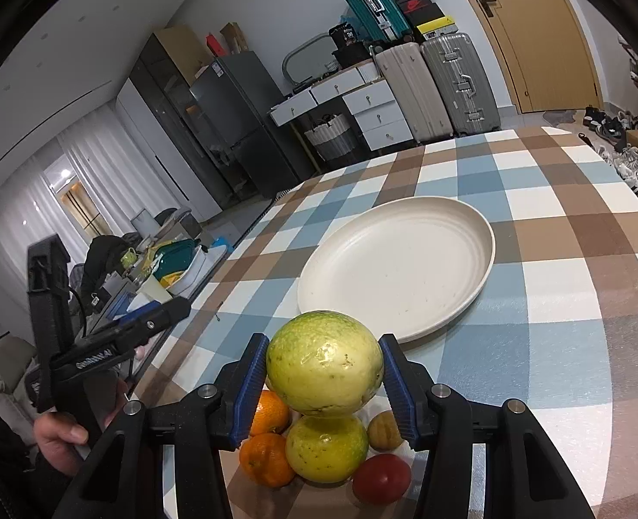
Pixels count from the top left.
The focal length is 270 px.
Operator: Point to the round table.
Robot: I'd need a view that shows the round table, and this one doesn't.
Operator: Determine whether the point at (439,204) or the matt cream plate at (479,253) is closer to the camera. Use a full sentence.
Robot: Depth-wise, of the point at (439,204) and the matt cream plate at (479,253), the nearer is the matt cream plate at (479,253).
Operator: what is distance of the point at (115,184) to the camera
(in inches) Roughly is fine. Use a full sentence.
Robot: From the viewpoint of this photo, the point at (115,184) is 127 inches away.
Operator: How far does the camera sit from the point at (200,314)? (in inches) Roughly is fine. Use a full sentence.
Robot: The camera depth at the point at (200,314) is 20 inches.
